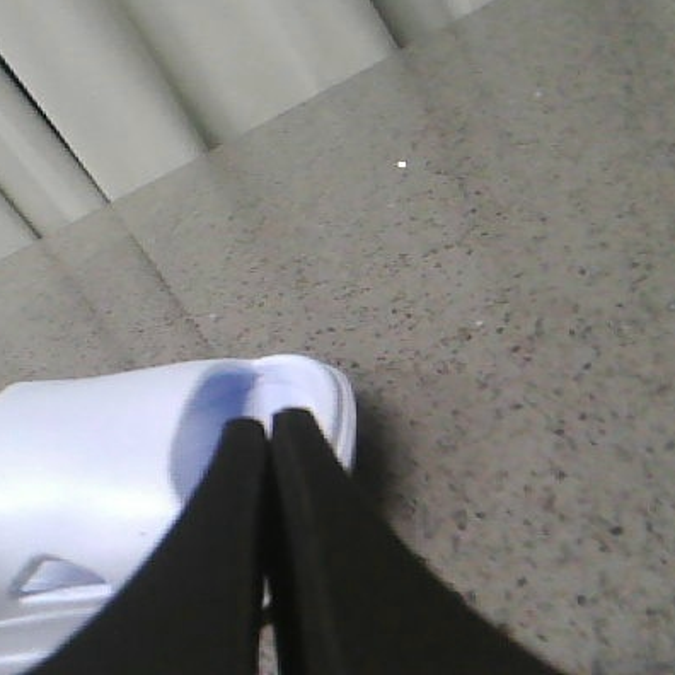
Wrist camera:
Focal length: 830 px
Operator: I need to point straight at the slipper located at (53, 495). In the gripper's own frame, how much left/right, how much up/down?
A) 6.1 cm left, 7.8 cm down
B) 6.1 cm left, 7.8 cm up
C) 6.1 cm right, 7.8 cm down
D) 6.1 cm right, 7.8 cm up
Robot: A
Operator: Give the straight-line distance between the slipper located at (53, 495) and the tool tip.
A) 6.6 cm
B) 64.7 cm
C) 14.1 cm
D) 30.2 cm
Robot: C
